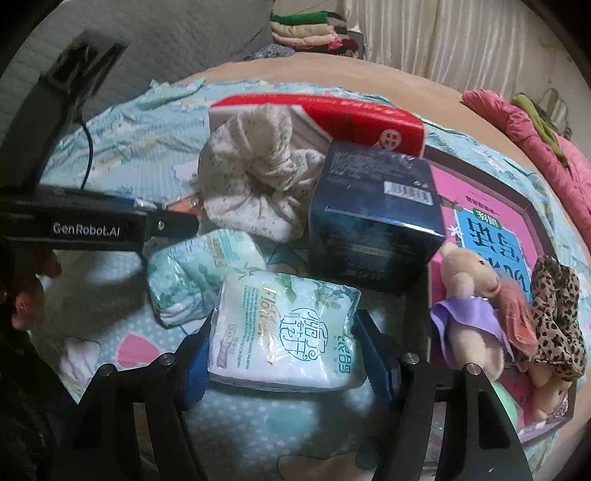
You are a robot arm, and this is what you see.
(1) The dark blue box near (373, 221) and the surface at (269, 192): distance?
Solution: approximately 9.1 centimetres
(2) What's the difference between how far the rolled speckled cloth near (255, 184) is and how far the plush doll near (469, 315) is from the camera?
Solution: approximately 7.8 centimetres
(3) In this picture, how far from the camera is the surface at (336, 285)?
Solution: approximately 11.5 centimetres
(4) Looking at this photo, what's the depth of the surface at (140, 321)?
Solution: approximately 12.5 centimetres
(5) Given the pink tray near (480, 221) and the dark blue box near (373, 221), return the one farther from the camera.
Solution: the pink tray
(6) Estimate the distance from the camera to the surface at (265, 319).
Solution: approximately 9.5 centimetres
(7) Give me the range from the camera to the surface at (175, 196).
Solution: approximately 19.7 centimetres
